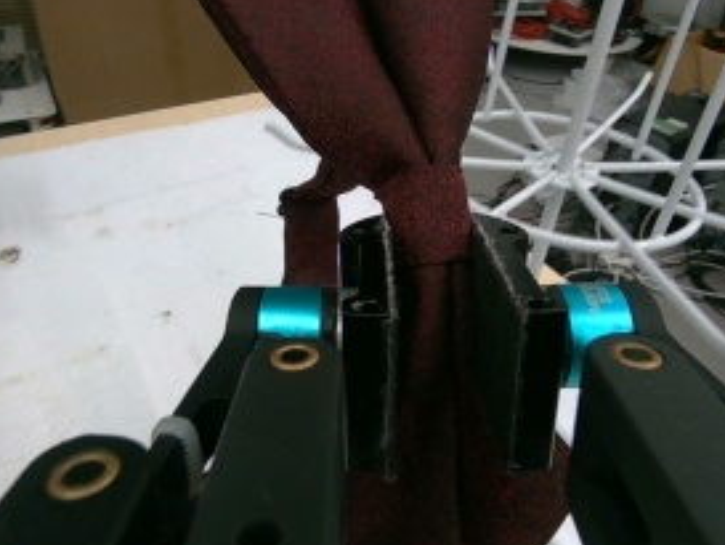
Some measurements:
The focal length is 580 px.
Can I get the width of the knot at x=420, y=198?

1.4 cm

